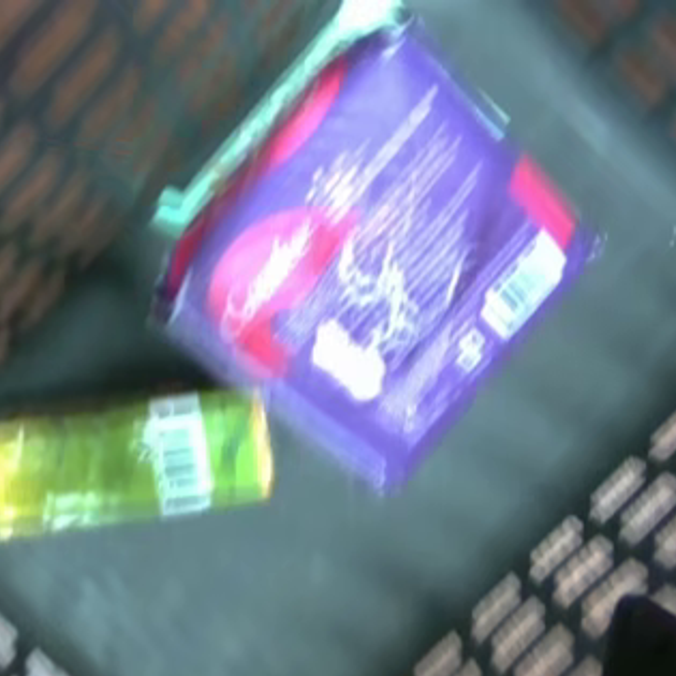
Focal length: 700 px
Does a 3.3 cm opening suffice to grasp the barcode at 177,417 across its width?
Yes
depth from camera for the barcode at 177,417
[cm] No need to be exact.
27 cm
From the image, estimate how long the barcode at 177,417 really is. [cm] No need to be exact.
4 cm
